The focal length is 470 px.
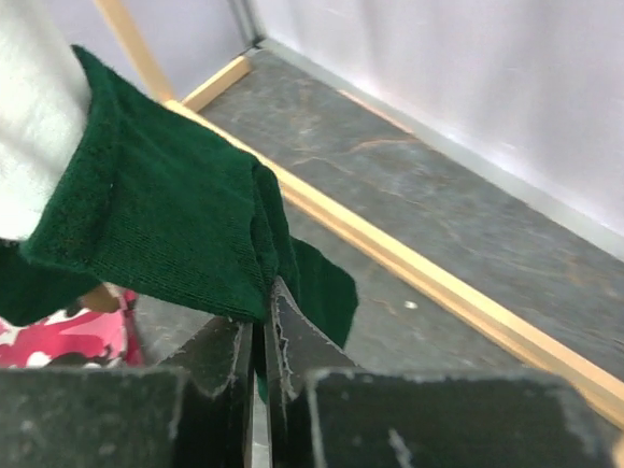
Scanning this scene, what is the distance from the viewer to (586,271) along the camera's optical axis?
1.337 feet

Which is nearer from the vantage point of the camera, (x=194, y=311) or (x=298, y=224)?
(x=194, y=311)

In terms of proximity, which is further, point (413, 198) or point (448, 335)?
point (413, 198)

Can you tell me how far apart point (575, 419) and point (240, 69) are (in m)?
0.70

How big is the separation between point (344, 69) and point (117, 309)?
0.42 meters

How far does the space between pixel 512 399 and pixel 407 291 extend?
0.40 meters

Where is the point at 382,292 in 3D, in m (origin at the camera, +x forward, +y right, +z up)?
(0.434, 0.063, -0.053)

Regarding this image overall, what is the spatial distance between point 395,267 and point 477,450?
400mm

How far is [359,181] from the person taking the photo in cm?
51.6

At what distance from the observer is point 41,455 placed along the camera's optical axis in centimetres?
2.9

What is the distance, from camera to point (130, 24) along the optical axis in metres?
0.52

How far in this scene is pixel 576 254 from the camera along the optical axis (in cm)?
41.8

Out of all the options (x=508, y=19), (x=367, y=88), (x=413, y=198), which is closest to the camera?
(x=508, y=19)

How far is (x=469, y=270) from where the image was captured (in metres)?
0.43

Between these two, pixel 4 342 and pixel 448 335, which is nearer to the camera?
pixel 448 335

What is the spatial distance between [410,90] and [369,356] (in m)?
0.31

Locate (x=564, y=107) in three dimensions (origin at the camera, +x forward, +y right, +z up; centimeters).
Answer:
(40.2, 20.6, 10.4)

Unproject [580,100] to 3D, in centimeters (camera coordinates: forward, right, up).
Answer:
(38.6, 21.0, 10.5)

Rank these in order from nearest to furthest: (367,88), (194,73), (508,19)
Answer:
(508,19), (367,88), (194,73)

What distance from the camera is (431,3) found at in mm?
443

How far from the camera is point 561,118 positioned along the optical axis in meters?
0.41

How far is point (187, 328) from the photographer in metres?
0.45

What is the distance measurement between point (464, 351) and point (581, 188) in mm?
185
